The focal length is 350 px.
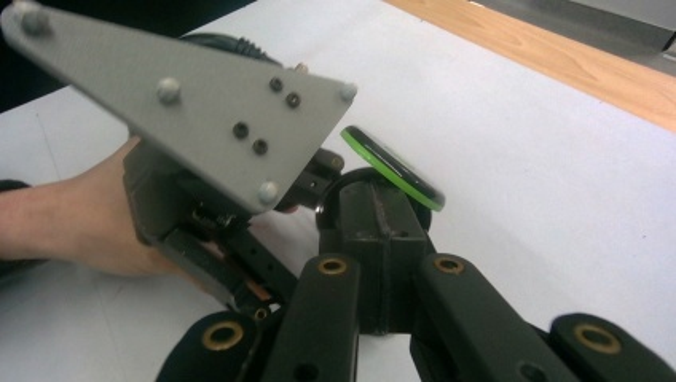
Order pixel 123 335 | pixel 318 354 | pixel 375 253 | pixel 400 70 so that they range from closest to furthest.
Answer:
1. pixel 318 354
2. pixel 375 253
3. pixel 123 335
4. pixel 400 70

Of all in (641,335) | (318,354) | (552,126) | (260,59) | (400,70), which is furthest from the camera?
(400,70)

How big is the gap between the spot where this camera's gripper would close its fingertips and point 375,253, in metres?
0.037

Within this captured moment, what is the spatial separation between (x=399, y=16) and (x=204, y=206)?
1.149 feet

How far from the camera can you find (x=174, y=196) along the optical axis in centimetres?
13.0

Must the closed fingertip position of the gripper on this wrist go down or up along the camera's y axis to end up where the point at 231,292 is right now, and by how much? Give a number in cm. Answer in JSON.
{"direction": "down", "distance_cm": 3.3}

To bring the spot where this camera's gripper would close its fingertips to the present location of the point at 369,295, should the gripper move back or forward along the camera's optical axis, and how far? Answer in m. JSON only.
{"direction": "back", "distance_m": 0.035}

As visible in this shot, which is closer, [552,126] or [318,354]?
[318,354]

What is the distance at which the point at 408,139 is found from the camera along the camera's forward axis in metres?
0.282

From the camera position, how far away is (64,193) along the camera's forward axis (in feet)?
0.556

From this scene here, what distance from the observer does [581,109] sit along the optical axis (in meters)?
0.277

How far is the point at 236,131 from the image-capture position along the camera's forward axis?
95 millimetres

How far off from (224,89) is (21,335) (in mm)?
242

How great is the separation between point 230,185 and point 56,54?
4.7cm

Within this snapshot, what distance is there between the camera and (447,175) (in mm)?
256

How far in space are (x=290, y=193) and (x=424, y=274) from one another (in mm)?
115

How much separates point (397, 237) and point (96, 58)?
81mm

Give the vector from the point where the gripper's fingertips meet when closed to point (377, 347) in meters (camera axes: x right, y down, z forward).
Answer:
(0.013, 0.081, 0.080)

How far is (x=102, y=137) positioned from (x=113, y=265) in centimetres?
20.4

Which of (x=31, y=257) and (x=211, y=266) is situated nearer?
(x=211, y=266)

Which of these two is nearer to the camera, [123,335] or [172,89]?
[172,89]

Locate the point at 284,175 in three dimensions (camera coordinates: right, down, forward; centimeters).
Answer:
(-1.6, -0.4, 10.3)

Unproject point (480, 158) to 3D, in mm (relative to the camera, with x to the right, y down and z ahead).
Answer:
(108, -24, 261)

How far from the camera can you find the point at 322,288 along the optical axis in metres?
0.063

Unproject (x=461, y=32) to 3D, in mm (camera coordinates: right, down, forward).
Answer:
(141, -180, 392)

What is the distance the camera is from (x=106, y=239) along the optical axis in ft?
0.547

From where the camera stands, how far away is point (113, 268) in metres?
0.177
